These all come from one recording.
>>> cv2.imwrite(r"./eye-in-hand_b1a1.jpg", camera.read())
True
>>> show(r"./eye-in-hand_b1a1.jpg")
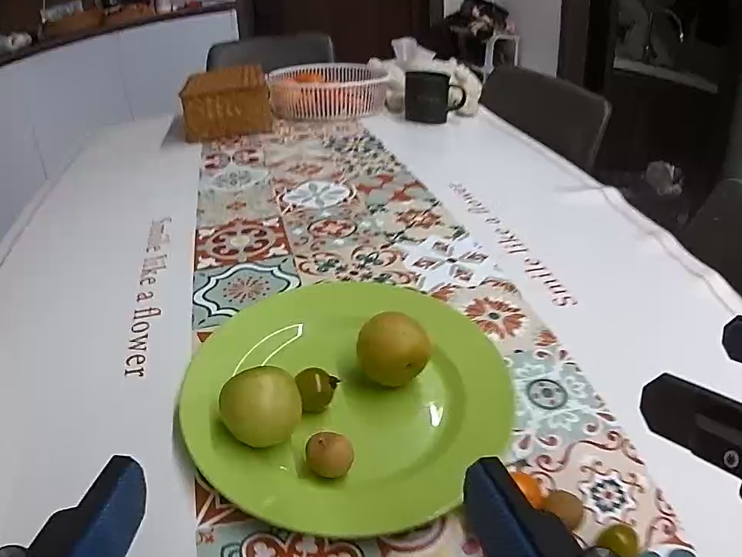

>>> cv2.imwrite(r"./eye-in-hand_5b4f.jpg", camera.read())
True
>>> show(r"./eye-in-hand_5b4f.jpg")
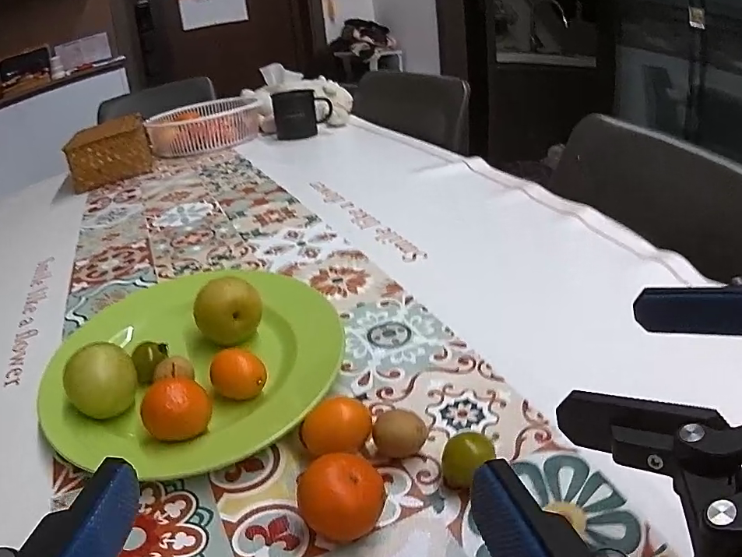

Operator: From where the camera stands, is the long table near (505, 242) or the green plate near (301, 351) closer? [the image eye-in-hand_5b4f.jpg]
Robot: The green plate, it seems.
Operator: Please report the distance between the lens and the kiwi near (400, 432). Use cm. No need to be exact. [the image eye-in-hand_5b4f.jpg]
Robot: Roughly 24 cm from the viewpoint.
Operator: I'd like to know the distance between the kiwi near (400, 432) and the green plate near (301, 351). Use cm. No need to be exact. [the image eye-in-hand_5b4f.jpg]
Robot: 10 cm or so.
